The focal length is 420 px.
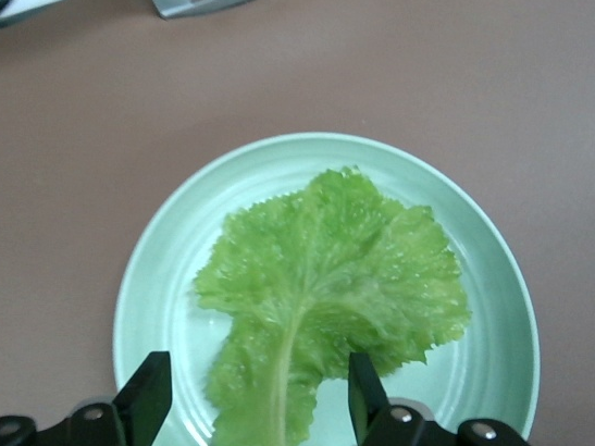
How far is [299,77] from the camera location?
271 mm

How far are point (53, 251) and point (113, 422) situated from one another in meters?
0.139

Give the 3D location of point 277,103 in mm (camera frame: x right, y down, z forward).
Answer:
(-12, -74, 262)

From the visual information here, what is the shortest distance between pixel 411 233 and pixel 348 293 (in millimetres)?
45

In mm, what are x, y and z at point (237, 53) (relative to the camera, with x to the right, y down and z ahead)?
(-39, -110, 272)

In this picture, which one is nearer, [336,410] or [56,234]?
[336,410]

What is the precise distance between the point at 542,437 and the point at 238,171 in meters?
0.204

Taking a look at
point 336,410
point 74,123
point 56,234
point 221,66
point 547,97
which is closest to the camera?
point 336,410

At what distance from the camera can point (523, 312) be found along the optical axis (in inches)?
8.27

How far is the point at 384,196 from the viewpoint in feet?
0.753

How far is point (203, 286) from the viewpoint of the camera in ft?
0.670

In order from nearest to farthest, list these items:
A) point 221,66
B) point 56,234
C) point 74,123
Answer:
point 56,234 → point 74,123 → point 221,66

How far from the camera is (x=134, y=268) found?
19.0 cm

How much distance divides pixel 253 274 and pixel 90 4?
0.214m

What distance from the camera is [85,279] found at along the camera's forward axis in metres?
0.212

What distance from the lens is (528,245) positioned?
248 millimetres

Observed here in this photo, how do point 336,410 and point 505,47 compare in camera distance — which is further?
point 505,47

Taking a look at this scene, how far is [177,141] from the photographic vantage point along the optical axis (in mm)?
245

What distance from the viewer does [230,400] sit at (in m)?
0.189

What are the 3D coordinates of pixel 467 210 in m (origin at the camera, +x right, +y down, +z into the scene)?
(0.089, -0.007, 0.224)

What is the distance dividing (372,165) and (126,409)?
6.62 inches

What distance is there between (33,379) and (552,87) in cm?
35.6

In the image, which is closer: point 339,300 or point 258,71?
point 339,300
